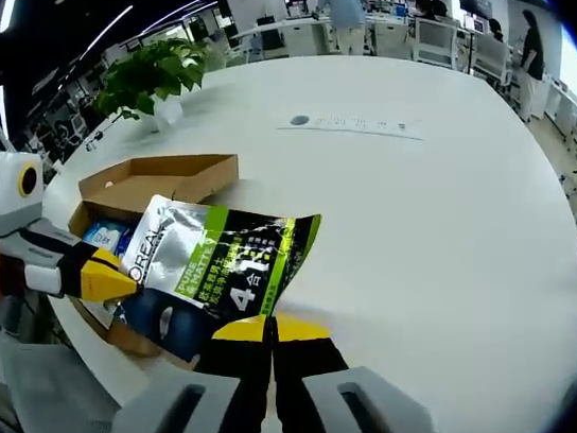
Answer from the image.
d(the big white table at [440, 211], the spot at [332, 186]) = 6.4 inches
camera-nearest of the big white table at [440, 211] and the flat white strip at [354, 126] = The big white table
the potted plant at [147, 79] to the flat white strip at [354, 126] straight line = 21.4 inches
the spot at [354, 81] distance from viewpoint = 21.0 inches
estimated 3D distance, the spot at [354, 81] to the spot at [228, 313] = 25.3 inches
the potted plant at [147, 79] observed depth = 17.0 inches
